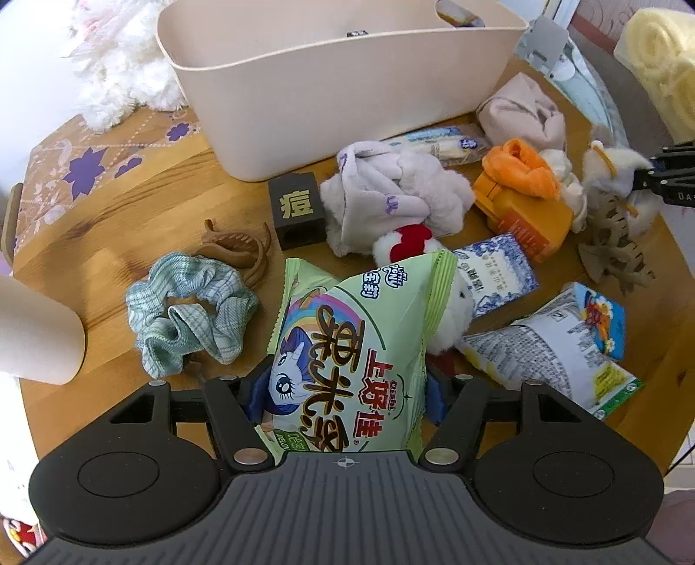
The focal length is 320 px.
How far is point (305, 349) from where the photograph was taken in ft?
0.356

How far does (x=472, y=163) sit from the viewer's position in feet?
0.851

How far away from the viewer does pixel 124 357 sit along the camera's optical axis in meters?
0.194

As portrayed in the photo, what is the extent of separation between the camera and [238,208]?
23.6 cm

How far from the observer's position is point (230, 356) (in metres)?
0.185

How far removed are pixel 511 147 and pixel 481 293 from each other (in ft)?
0.387

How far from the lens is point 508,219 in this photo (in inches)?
8.32

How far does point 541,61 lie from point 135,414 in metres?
0.701

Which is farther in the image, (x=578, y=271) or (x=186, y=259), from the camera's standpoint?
(x=578, y=271)

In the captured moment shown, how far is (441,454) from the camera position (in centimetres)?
6.2

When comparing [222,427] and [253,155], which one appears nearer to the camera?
[222,427]

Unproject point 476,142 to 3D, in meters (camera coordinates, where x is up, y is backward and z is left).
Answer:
(0.127, -0.244, -0.113)

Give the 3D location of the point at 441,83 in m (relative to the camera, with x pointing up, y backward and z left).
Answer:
(0.161, -0.209, -0.074)

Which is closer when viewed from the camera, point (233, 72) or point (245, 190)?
point (233, 72)

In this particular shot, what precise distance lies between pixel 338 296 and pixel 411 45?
0.168 metres

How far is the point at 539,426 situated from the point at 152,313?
20.2 cm

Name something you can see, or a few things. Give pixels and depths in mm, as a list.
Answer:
- green snack bag (347, 348): 107 mm
- beige plastic bin (339, 78): 167 mm
- green scrunchie (191, 313): 173 mm
- orange box (525, 217): 200 mm
- crumpled packet (556, 348): 157 mm
- wooden table (130, 209): 235 mm

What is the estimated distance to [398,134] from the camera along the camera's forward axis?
0.846 feet
